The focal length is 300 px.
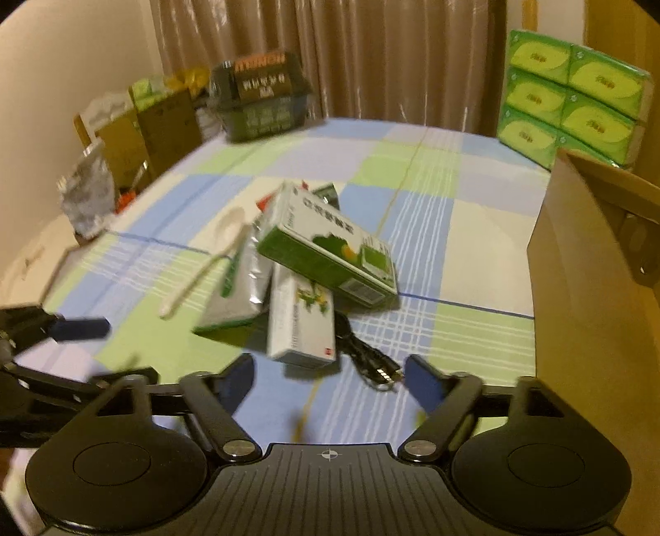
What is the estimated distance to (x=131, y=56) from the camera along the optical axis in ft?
3.758

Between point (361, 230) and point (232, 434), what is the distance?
0.216 metres

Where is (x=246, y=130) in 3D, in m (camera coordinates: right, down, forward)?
(-0.157, -0.300, 0.528)

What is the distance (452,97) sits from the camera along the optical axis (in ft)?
3.625

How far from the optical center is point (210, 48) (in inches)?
47.28

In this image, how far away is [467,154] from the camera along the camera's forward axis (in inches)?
17.99

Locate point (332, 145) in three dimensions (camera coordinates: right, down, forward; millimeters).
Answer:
(8, -245, 503)

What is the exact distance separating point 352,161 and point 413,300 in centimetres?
28.0

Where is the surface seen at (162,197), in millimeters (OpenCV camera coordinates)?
(-270, -144, 442)

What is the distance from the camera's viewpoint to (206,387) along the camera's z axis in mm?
85

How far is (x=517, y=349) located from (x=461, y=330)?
2.04 inches

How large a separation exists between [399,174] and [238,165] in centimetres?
26.5

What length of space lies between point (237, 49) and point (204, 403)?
1.703 metres

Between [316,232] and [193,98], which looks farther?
[193,98]

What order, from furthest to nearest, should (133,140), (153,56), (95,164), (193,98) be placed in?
(153,56) → (193,98) → (133,140) → (95,164)

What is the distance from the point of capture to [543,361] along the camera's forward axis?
7.46 inches

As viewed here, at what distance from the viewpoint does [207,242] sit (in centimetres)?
34.6

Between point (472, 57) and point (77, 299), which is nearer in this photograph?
point (77, 299)

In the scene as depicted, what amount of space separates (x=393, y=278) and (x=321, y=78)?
1.337m

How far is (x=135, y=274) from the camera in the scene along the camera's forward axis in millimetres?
321

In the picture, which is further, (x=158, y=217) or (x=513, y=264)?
(x=158, y=217)

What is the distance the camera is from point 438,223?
0.331m

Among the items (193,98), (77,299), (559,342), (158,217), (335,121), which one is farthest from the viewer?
(193,98)
